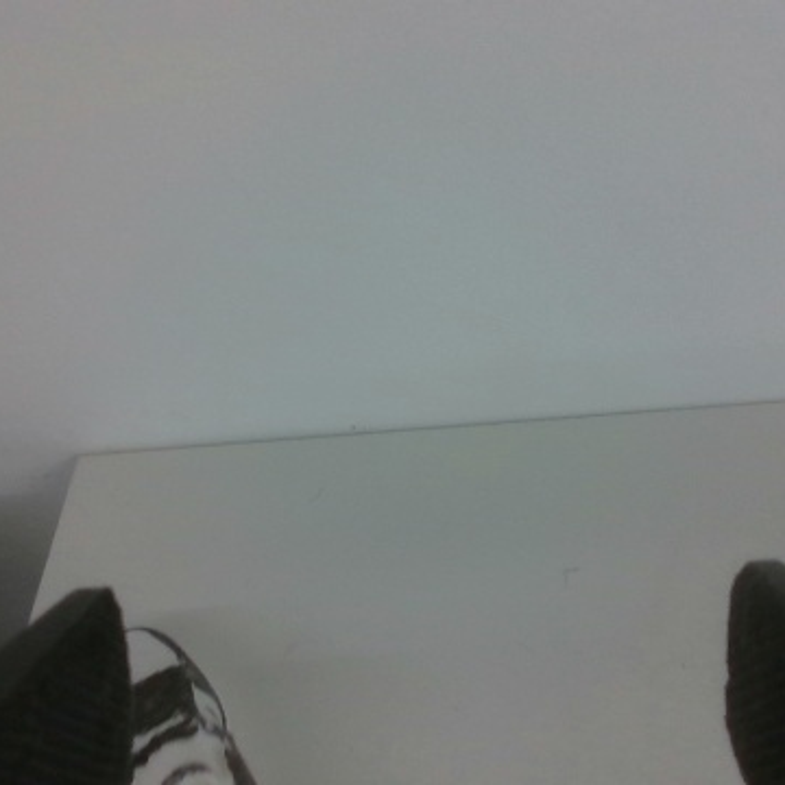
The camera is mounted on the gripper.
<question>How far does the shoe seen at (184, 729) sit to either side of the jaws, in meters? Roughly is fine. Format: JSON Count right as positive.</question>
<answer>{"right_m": -0.09}</answer>
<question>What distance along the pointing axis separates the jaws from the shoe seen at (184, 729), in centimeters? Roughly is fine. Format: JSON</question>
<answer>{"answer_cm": 22}</answer>
